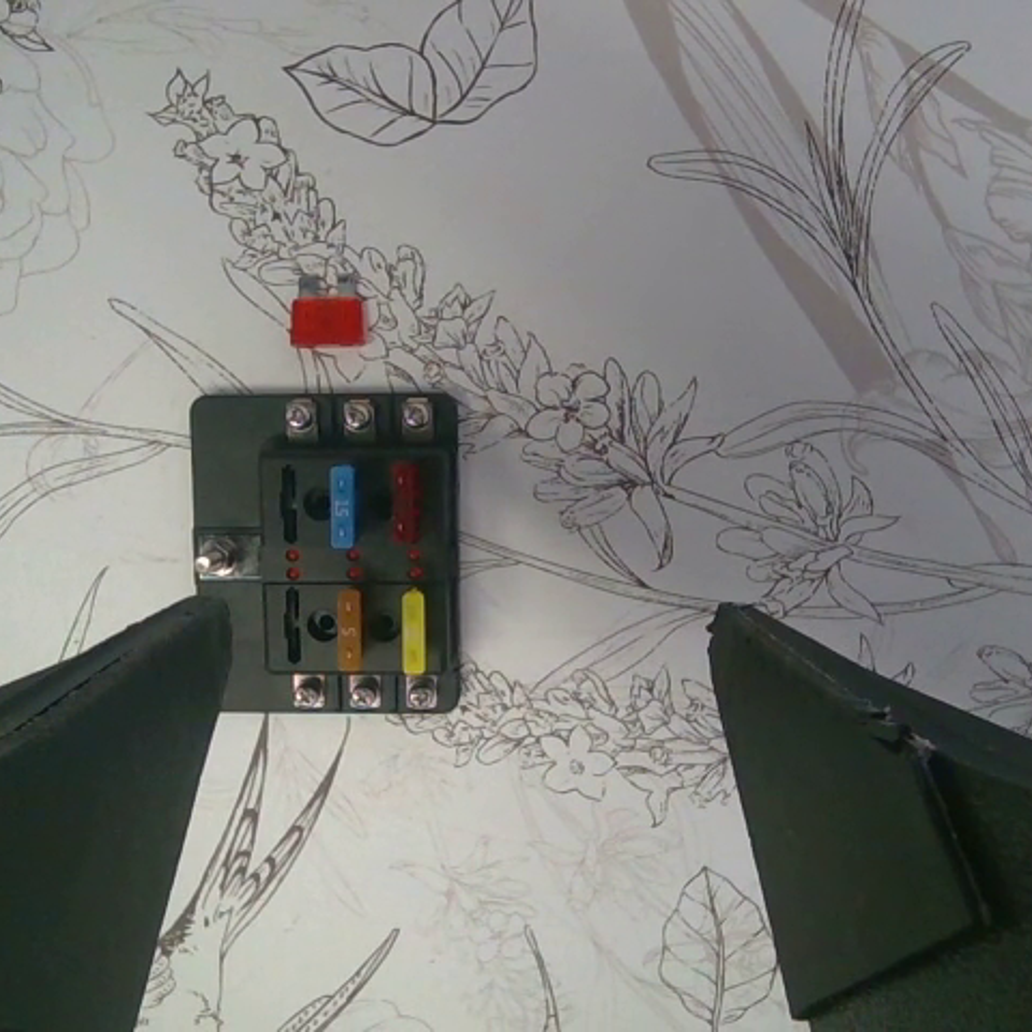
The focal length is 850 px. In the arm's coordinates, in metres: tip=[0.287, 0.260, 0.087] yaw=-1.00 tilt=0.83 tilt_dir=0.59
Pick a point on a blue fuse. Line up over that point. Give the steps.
Blue fuse: at (342, 474)
Spot straight below the gripper: (468, 574)
Gap right in the picture ≈ -0.028 m
Gap up in the picture ≈ 0.026 m
Picture right, in the arm's axes = (cos(yaw), sin(yaw)) = (cos(-1.00), sin(-1.00)) = (0.540, -0.841)
Picture up, in the arm's axes = (-sin(yaw), cos(yaw)) = (0.841, 0.540)
Move = gap right * picture right + gap up * picture up = -0.028 * (0.540, -0.841) + 0.026 * (0.841, 0.540) = (0.007, 0.038) m
New position = tip + move = (0.287, 0.260) + (0.007, 0.038) = (0.294, 0.298) m
Length of the move = sqrt(0.007^2 + 0.038^2) = 0.039 m
Lined up to begin with (within 0.02 m)? 0.039 >= 0.02, so no
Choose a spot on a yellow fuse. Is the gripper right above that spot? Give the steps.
Yellow fuse: at (416, 622)
Spot straight below the gripper: (468, 574)
Gap right in the picture ≈ -0.011 m
Gap up in the picture ≈ -0.008 m
Picture right, in the arm's axes = (cos(yaw), sin(yaw)) = (cos(-1.00), sin(-1.00)) = (0.540, -0.841)
Picture up, in the arm's axes = (-sin(yaw), cos(yaw)) = (0.841, 0.540)
Move = gap right * picture right + gap up * picture up = -0.011 * (0.540, -0.841) + (-0.008) * (0.841, 0.540) = (-0.013, 0.005) m
New position = tip + move = (0.287, 0.260) + (-0.013, 0.005) = (0.274, 0.265) m
Length of the move = sqrt((-0.013)^2 + 0.005^2) = 0.014 m
Lined up (within 0.02 m)? 0.014 < 0.02, so yes
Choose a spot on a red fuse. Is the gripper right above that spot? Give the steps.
Red fuse: at (325, 321)
Spot straight below the gripper: (468, 574)
Gap right in the picture ≈ -0.037 m
Gap up in the picture ≈ 0.066 m
Picture right, in the arm's axes = (cos(yaw), sin(yaw)) = (cos(-1.00), sin(-1.00)) = (0.540, -0.841)
Picture up, in the arm's axes = (-sin(yaw), cos(yaw)) = (0.841, 0.540)
Move = gap right * picture right + gap up * picture up = -0.037 * (0.540, -0.841) + 0.066 * (0.841, 0.540) = (0.036, 0.067) m
New position = tip + move = (0.287, 0.260) + (0.036, 0.067) = (0.323, 0.327) m
Length of the move = sqrt(0.036^2 + 0.067^2) = 0.076 m
Lined up (within 0.02 m)? 0.076 >= 0.02, so no
